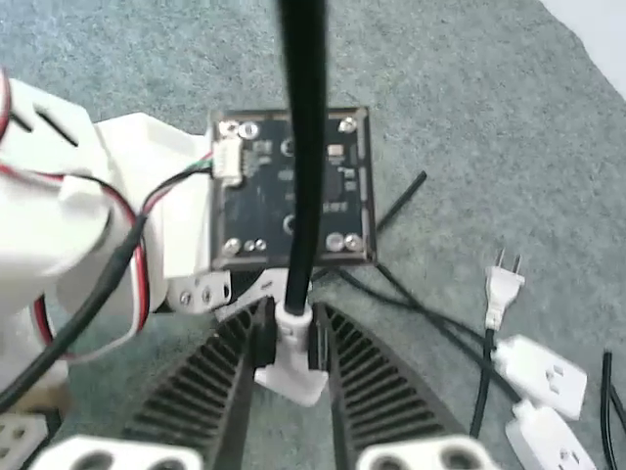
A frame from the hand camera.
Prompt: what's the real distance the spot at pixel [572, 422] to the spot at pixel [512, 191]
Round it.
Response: Roughly 16 cm

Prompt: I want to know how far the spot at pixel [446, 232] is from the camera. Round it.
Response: Roughly 31 cm

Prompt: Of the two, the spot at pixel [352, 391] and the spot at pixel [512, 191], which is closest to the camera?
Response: The spot at pixel [352, 391]

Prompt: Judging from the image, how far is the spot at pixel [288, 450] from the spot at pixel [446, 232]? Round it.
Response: Roughly 18 cm

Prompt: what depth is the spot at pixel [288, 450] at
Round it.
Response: Roughly 24 cm

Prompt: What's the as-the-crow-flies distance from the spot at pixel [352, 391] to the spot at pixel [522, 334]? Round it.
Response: Roughly 24 cm

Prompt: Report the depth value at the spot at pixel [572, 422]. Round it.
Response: Roughly 28 cm

